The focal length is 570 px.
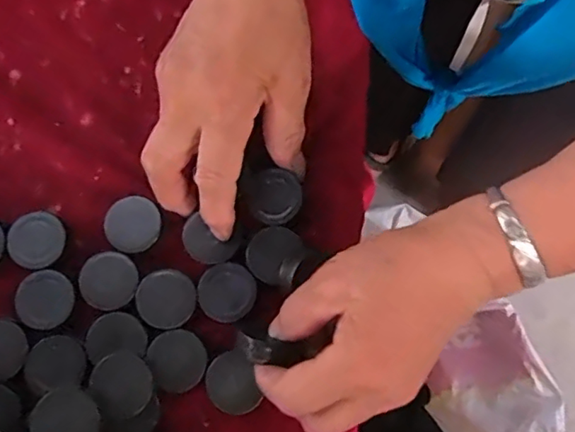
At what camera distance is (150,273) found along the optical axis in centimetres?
31.8

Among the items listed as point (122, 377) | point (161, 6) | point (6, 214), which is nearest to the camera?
point (122, 377)

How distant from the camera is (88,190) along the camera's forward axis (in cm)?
33.7

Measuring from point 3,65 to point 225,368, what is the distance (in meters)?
0.235

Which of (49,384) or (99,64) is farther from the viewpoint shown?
(99,64)

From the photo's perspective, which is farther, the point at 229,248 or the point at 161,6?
the point at 161,6

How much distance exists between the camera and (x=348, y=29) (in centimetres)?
36.7

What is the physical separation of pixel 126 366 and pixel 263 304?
0.079 meters

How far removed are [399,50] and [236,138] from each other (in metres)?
0.155

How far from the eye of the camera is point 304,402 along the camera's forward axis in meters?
0.261

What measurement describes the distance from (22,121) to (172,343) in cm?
16.5

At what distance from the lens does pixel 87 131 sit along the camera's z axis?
1.145 feet

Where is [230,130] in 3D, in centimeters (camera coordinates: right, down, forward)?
(-2.9, -4.3, 28.8)

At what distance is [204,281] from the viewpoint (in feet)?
1.047

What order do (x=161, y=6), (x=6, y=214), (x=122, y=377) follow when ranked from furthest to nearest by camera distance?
(x=161, y=6) > (x=6, y=214) > (x=122, y=377)

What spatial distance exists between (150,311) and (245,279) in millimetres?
55

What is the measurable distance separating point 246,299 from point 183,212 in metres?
0.061

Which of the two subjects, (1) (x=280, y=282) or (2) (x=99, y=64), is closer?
(1) (x=280, y=282)

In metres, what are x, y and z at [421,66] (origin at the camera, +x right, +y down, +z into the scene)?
(0.098, -0.109, 0.417)

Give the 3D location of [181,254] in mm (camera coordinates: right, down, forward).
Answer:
(-61, 22, 325)

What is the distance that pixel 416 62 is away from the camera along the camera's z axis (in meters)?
0.411

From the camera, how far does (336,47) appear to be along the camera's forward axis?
0.362 m

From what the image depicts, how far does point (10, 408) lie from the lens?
0.988 feet
